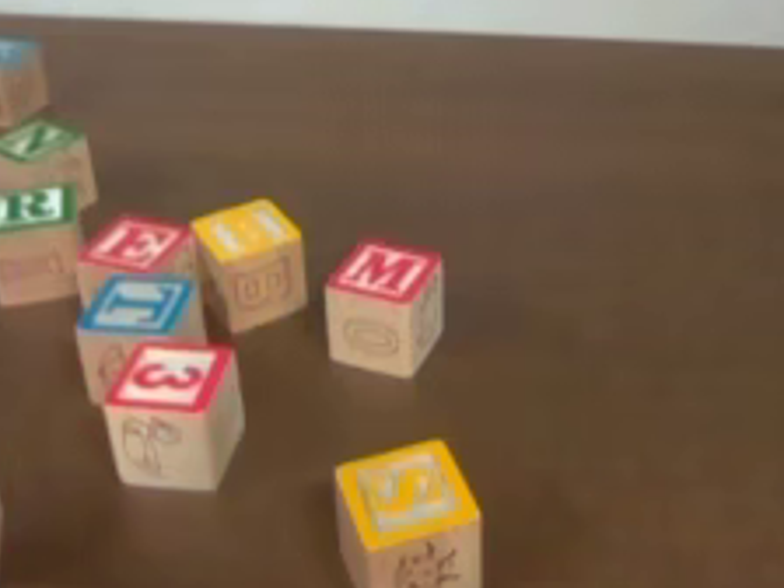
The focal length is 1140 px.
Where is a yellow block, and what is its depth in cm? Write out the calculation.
Position in the image: (404, 488)
Opposite edges: (349, 510), (460, 478)
Size in the image = sqrt((460 - 349)**2 + (510 - 478)**2) = 116 px
True size ~ 2.9 cm
Distance from the camera = focal length * true size / size in the image = 1140 * 2.9 / 116 = 28.5 cm
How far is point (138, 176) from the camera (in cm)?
49.0
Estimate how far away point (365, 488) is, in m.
0.293
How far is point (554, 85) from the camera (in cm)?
58.1
